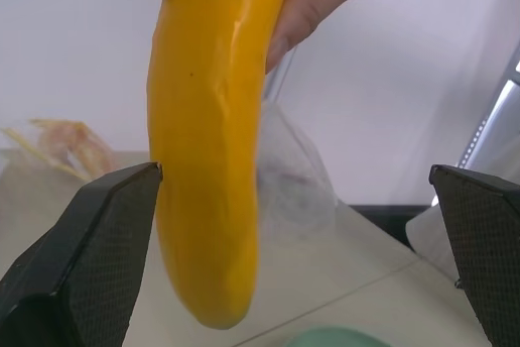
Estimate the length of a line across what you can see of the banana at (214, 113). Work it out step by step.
Real size ≈ 3.1 cm
Endpoints: (147, 106), (258, 119)
Apparent size = √((258 − 147)² + (119 − 106)²) = 112 px
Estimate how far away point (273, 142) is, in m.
0.54
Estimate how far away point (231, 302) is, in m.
0.12
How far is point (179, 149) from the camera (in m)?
0.10
